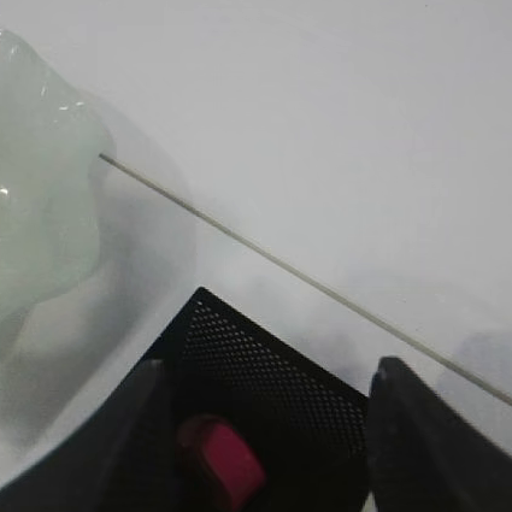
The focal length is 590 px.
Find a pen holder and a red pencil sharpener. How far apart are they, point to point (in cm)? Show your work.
Pen holder: pixel (295, 401), depth ≈ 18.7 cm
Red pencil sharpener: pixel (224, 464), depth ≈ 21.6 cm
Gap across the image ≈ 3.9 cm
Depth gap = 21.6 - 18.7 = 2.9 cm
Total distance = sqrt(gap across the image^2 + depth gap^2) = sqrt(3.9^2 + 2.9^2) = 4.9 cm
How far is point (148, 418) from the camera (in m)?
0.096
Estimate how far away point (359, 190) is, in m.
0.357
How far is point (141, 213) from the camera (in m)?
0.315
